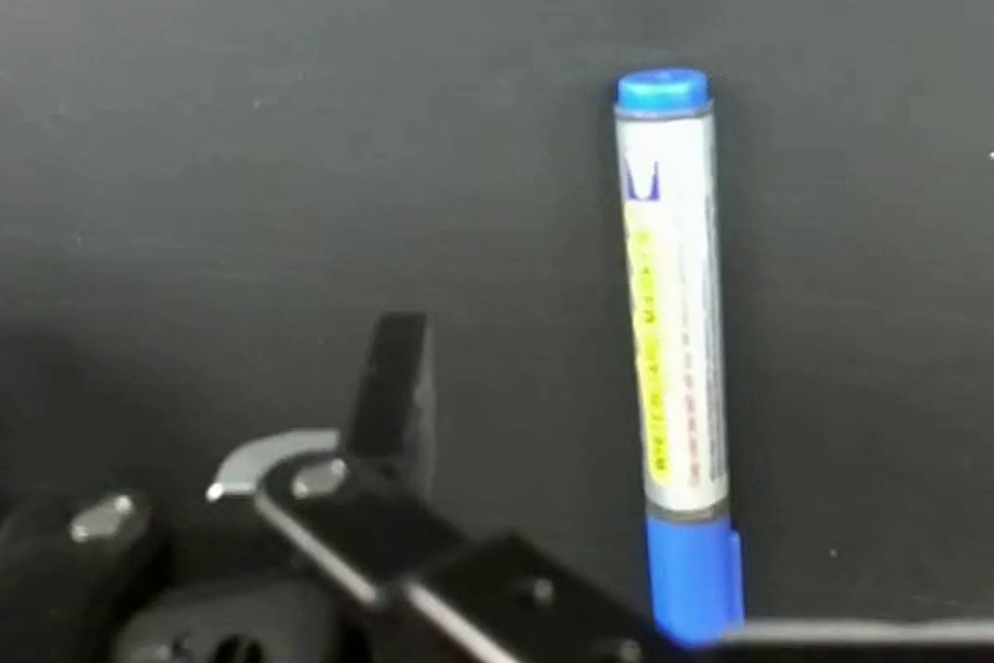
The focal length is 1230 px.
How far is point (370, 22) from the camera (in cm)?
24.4
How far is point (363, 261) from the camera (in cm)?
25.8
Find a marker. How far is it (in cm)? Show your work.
Position in the image: (664, 96)
Opposite edges: (634, 360), (720, 353)
Apparent size = sqrt((720 - 634)^2 + (360 - 353)^2) = 86 px
Real size: about 1.7 cm
Distance = focal length * real size / apparent size = 1230 * 1.7 / 86 = 24.3 cm
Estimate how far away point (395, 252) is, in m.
0.26
